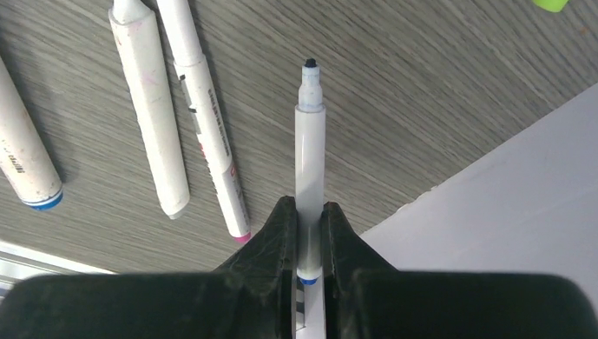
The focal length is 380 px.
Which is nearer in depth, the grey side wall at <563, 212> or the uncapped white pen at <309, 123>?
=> uncapped white pen
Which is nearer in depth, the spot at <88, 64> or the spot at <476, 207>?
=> spot at <88, 64>
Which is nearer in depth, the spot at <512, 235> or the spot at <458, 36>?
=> spot at <458, 36>
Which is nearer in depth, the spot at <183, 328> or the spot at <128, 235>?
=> spot at <183, 328>
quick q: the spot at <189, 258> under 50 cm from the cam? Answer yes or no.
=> yes
